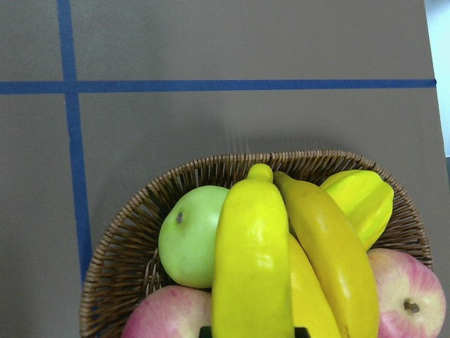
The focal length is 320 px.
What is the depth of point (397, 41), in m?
0.369
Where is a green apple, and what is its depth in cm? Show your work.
Pixel: (186, 239)
Opposite edges: (181, 284), (198, 187)
Size in the image = √((198 - 181)² + (284 - 187)²) = 98 px
Actual size ≈ 6.8 cm
Distance from the camera = focal length × actual size / size in the image = 320 × 6.8 / 98 = 22.2 cm
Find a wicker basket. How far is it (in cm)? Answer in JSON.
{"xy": [125, 271], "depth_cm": 24.5}
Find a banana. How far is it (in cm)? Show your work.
Pixel: (330, 242)
Opposite edges: (311, 261), (359, 239)
Size in the image = √((359 - 311)² + (261 - 239)²) = 53 px
Actual size ≈ 3.5 cm
Distance from the camera = focal length × actual size / size in the image = 320 × 3.5 / 53 = 21.1 cm
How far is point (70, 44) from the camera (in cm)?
26.3
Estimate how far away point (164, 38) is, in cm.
28.7
